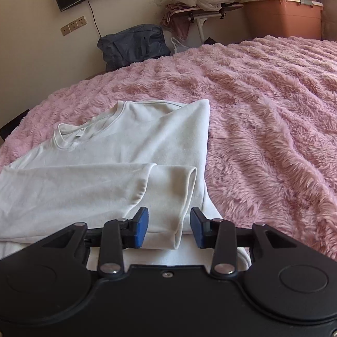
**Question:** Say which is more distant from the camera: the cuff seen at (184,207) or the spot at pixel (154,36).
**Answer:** The spot at pixel (154,36) is farther.

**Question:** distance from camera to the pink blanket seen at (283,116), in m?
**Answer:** Maybe 0.240 meters.

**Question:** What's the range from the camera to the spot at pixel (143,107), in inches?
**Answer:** The depth is 13.9 inches.

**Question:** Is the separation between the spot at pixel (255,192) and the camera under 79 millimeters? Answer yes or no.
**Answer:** No

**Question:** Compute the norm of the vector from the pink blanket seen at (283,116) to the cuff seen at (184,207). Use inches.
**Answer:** Around 8.0 inches, point to point.

